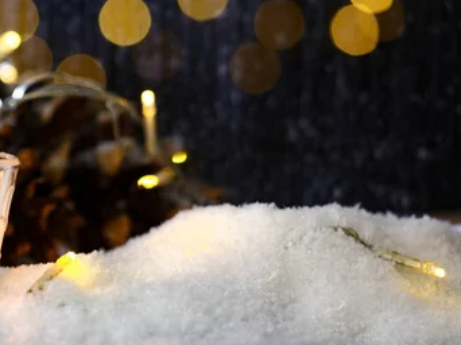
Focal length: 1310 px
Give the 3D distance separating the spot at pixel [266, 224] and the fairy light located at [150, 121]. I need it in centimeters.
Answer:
14.3 cm
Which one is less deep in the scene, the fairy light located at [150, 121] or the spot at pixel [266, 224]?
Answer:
the spot at pixel [266, 224]
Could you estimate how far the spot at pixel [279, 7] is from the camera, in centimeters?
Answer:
88.9 cm
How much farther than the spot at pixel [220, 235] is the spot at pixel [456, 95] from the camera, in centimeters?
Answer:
40.8 cm
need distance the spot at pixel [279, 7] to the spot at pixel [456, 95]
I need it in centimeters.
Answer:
13.6 cm
